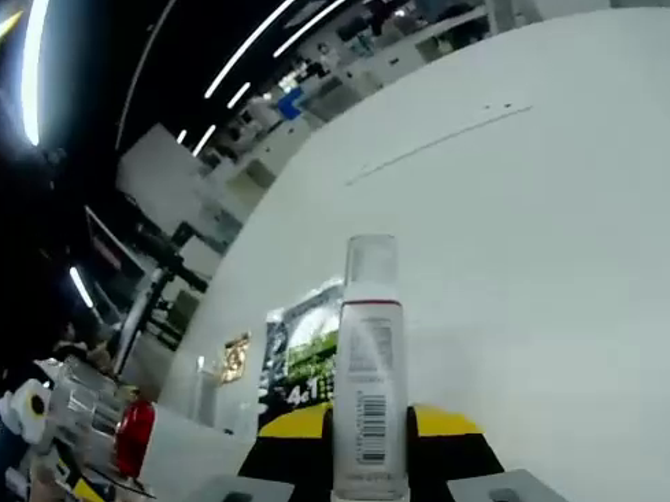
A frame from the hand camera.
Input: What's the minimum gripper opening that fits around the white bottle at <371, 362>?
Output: approx. 2.7 centimeters
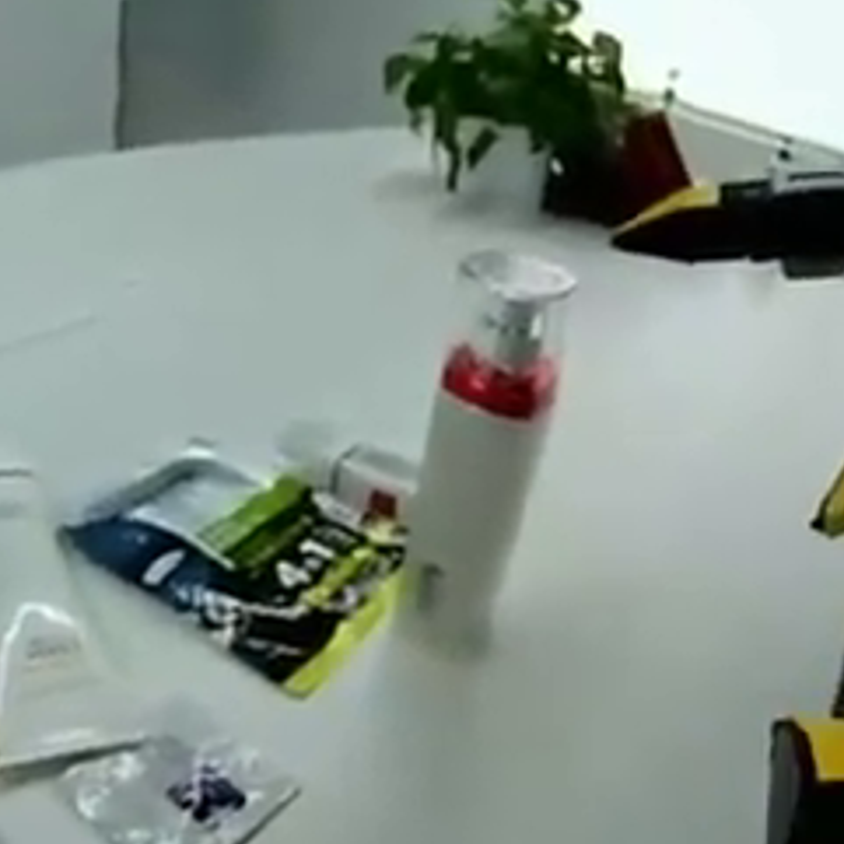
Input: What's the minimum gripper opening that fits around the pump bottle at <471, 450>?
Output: approx. 4.2 centimeters
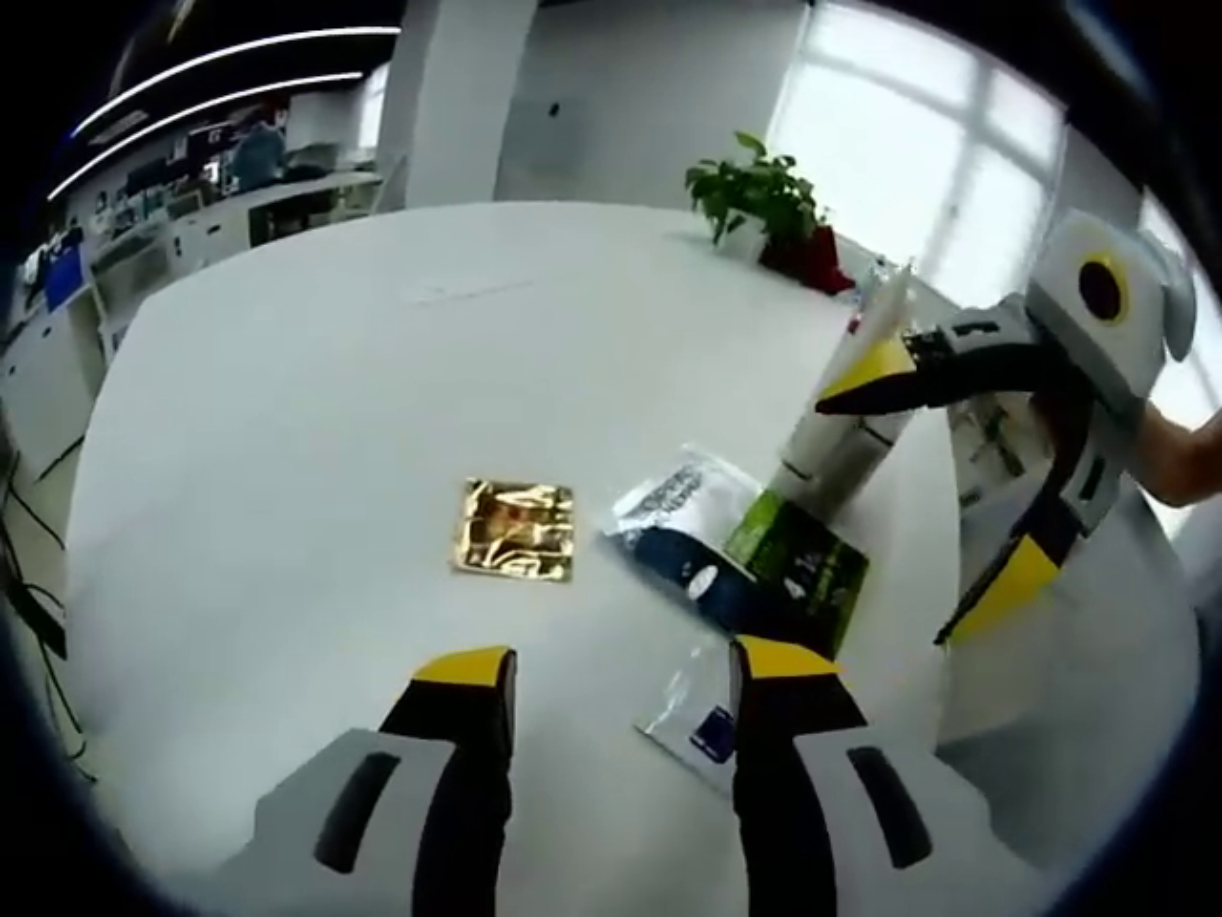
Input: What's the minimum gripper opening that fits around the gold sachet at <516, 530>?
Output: approx. 6.2 centimeters
